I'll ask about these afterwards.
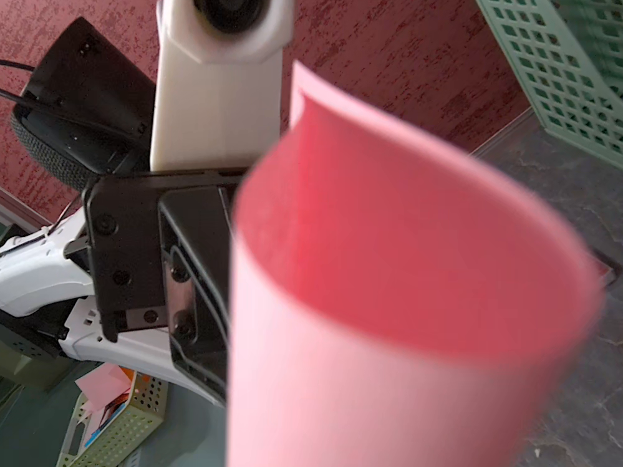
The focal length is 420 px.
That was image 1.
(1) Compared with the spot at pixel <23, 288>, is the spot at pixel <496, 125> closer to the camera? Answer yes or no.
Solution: no
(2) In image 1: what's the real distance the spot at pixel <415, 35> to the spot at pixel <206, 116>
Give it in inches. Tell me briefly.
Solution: Best guess: 21.2 in.
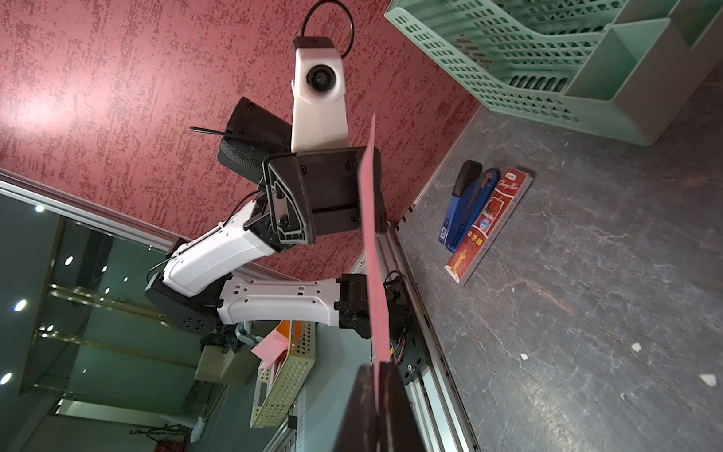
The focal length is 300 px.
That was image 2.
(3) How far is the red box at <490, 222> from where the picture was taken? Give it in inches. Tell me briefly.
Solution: 18.5 in from the camera.
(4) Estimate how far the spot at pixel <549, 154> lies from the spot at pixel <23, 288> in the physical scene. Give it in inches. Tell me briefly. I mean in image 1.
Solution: 23.2 in
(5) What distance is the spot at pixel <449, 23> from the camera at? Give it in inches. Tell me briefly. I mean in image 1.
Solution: Depth: 24.0 in.
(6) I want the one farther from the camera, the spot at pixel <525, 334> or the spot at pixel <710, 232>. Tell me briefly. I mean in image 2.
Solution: The more distant is the spot at pixel <525, 334>.
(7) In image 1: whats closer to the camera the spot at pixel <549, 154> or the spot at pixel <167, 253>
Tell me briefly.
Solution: Should be the spot at pixel <167, 253>.
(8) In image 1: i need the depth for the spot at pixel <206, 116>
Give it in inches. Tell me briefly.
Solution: Estimated at 5.7 in.
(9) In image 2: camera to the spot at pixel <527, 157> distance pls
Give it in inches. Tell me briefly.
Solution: That's 18.5 in.
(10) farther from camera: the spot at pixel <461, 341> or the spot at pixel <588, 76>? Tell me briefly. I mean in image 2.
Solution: That's the spot at pixel <461, 341>.
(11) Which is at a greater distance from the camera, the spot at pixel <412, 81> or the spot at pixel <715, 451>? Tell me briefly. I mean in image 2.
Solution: The spot at pixel <412, 81> lies farther out.
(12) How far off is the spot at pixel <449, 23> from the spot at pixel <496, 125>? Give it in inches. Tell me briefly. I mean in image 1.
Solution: About 6.7 in, straight-line.
